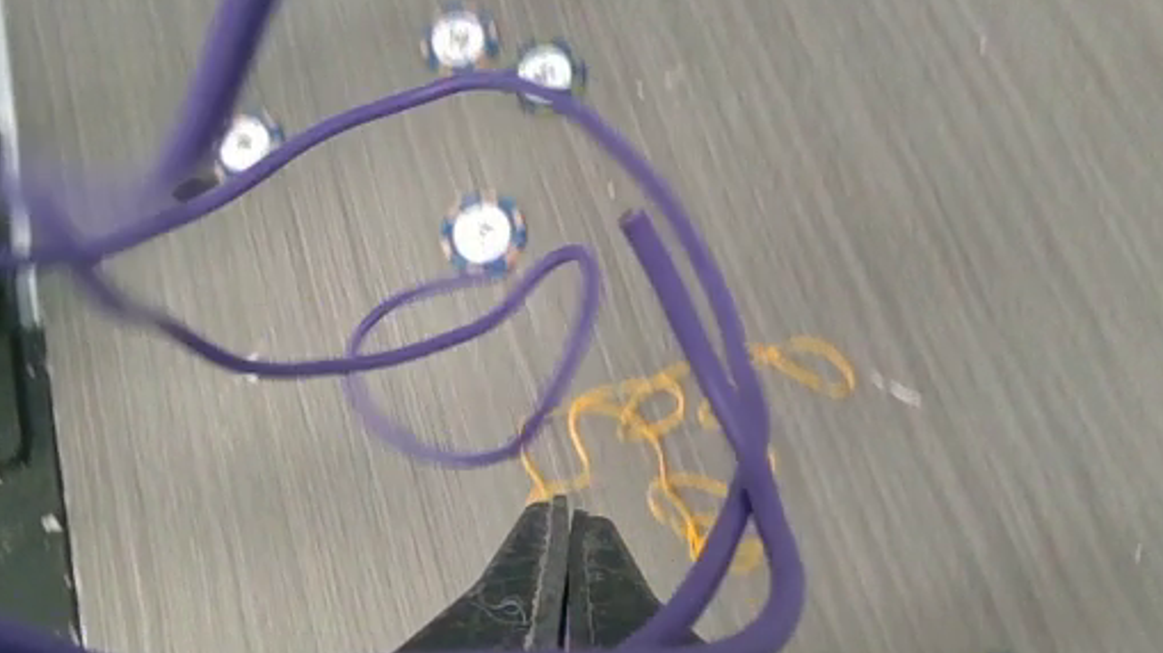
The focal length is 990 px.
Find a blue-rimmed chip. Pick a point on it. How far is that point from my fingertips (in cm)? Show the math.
Where the fingertips would meet: pixel (565, 530), depth ≈ 14.9 cm
Blue-rimmed chip: pixel (483, 234), depth ≈ 46.6 cm
Forward = object depth - fingertip depth = 46.6 - 14.9 = 31.7 cm
Right of the fingertips ≈ -4.5 cm
Down from the fingertips ≈ -10.4 cm
Total distance = √(forward² + right² + down²) = √(31.7² + (-4.5)² + (-10.4)²) = 33.7 cm
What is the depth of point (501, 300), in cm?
45.7
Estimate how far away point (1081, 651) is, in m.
0.38
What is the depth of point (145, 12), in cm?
53.6
